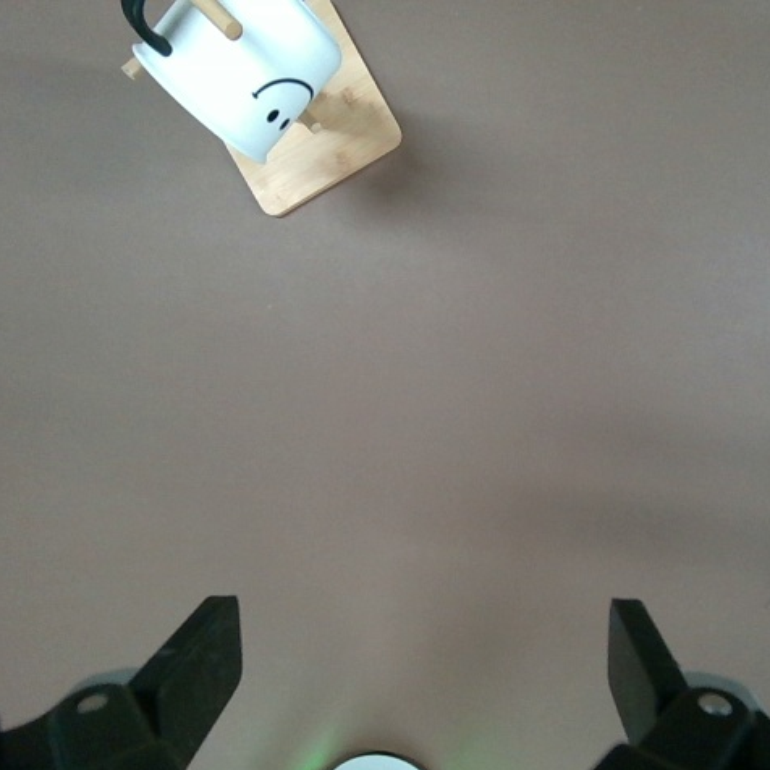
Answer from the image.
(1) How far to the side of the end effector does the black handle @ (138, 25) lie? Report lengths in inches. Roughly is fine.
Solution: Left: 6 inches.
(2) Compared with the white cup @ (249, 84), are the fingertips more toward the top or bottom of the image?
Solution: Bottom.
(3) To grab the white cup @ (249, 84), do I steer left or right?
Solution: Left.
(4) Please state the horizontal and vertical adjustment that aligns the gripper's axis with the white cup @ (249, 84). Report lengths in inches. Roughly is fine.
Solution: Left: 4 inches and up: 9 inches.
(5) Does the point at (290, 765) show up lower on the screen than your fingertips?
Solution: Yes.
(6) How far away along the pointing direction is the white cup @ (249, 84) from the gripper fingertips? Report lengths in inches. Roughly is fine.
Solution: 8 inches.
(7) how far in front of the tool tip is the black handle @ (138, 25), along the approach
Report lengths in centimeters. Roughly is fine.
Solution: 18 centimeters.
